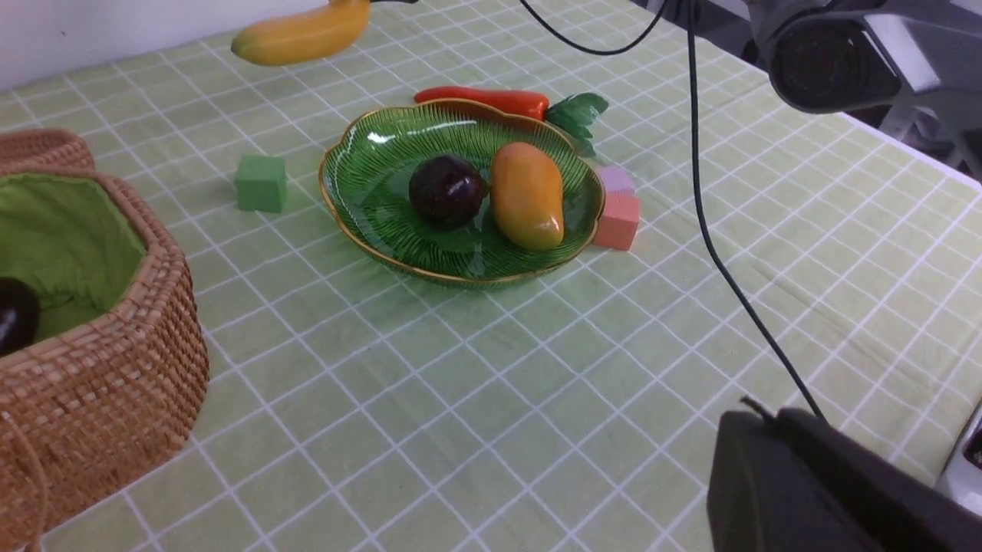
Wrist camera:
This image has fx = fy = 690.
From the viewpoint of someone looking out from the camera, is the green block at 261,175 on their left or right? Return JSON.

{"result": "left"}

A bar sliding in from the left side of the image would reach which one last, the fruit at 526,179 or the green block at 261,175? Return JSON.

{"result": "the fruit"}

